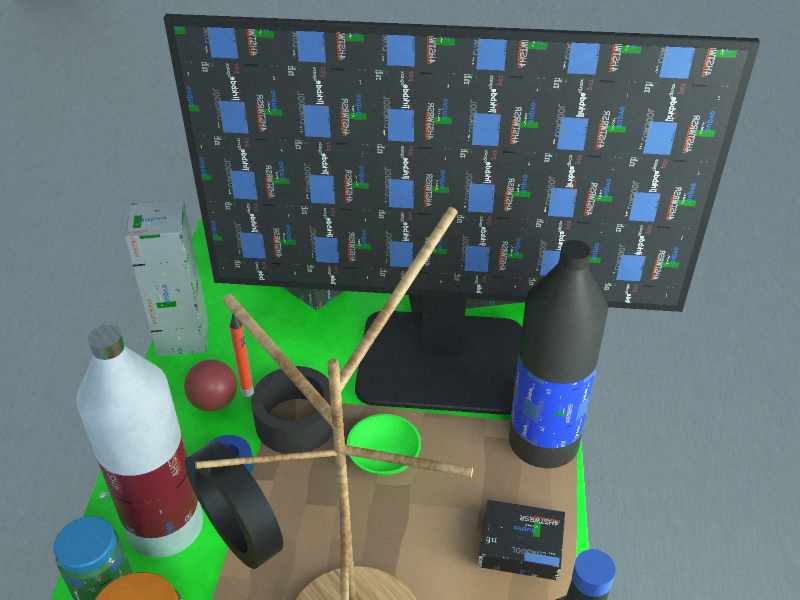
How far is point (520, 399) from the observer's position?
3.517ft

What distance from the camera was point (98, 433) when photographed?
2.920 feet

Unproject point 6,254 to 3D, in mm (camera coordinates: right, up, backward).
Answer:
(-1067, 123, -2509)

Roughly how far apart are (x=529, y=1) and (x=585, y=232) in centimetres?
275.3

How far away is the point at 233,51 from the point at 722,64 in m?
0.49

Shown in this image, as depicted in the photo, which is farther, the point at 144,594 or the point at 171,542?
the point at 171,542

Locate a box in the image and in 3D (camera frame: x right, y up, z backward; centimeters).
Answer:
(522, 540), at (13.5, -26.4, -101.7)

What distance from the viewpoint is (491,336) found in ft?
4.17

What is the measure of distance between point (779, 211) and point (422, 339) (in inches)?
69.96

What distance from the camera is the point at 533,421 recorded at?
107.2 centimetres

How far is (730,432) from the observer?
206.1 centimetres

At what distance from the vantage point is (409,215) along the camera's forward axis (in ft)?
3.53

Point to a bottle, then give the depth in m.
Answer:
[557, 360], 0.991 m

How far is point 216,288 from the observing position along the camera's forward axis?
1359 millimetres

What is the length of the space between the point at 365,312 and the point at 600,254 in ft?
1.23

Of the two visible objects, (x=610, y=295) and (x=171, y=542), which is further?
(x=610, y=295)

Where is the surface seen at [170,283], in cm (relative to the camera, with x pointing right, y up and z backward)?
(-29.1, 2.1, -117.3)

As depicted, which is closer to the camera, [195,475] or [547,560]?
[195,475]

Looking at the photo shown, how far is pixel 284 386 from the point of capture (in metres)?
1.18
